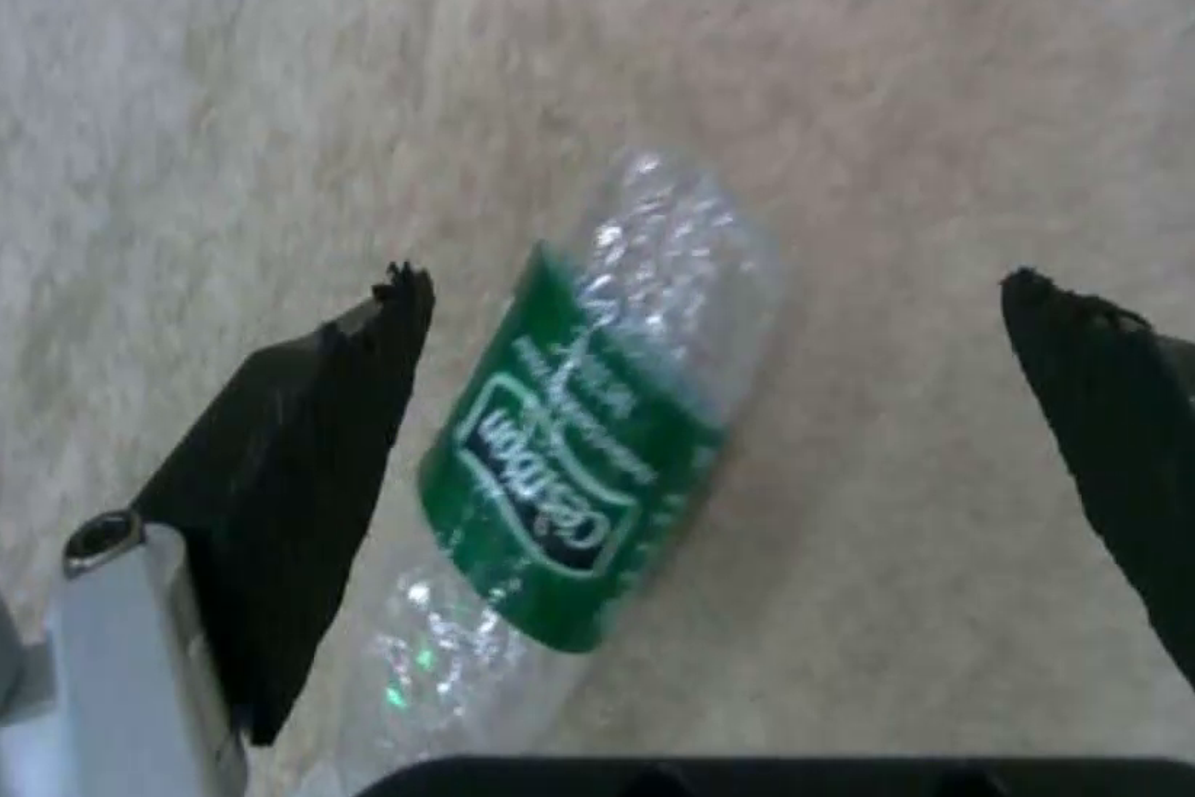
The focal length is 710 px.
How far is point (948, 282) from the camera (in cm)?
20.3
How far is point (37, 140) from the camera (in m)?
0.251
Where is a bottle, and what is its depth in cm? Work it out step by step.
Location: (577, 444)
Endpoints: (425, 458), (644, 573)
Size in pixels = √((644 − 425)² + (573 − 458)²) = 247 px
True size ≈ 5.5 cm
Distance from the camera = focal length × true size / size in pixels = 710 × 5.5 / 247 = 15.8 cm
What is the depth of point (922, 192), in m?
0.207
